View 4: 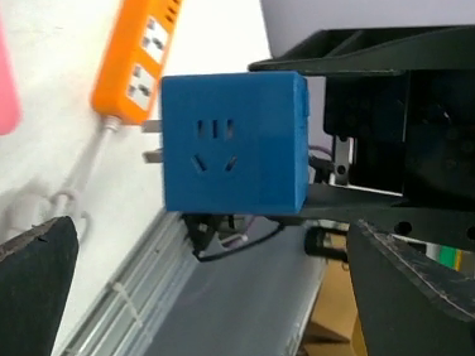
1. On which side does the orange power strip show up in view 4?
Left
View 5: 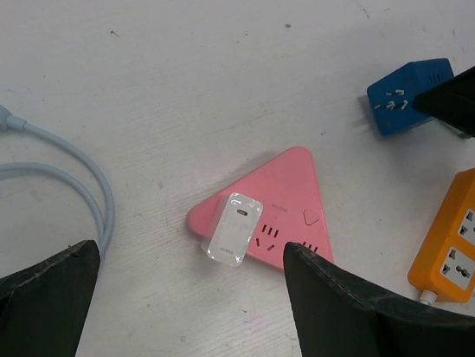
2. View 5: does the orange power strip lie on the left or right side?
Right
